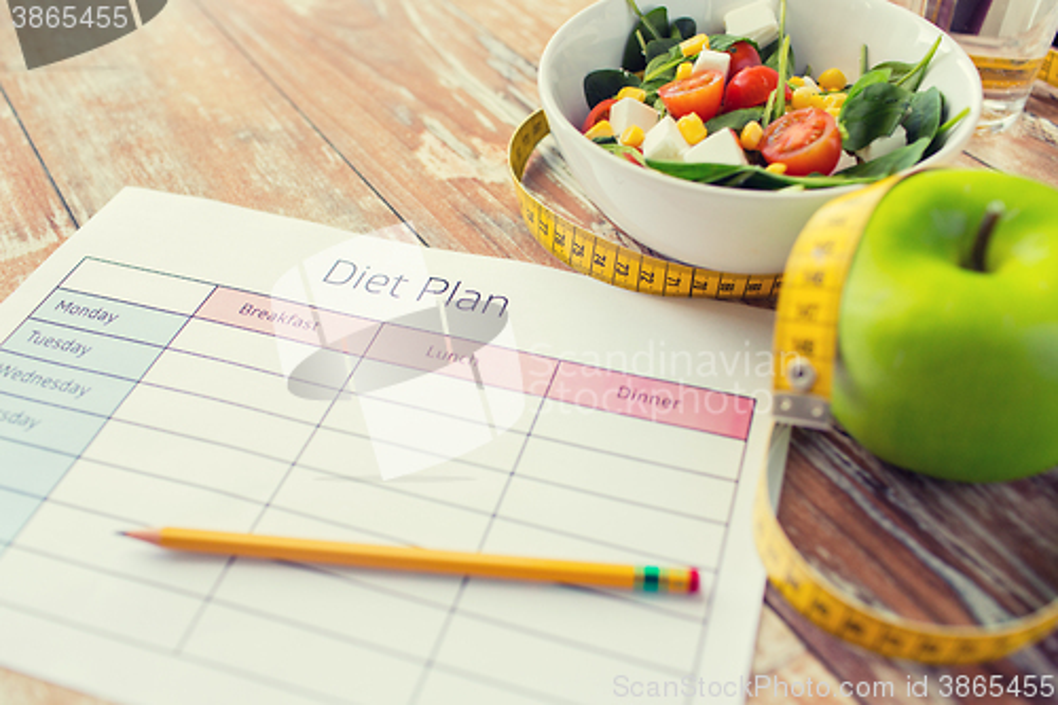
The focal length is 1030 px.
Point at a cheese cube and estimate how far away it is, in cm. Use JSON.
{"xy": [718, 149], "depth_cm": 39.2}
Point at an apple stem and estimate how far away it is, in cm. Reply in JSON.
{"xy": [984, 236], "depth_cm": 32.9}
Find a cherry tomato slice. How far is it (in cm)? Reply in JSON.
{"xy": [803, 142], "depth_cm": 39.5}
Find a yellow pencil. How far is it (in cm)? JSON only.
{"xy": [426, 562], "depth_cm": 32.6}
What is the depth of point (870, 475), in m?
0.348
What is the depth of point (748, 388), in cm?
37.9
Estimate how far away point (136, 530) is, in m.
0.338
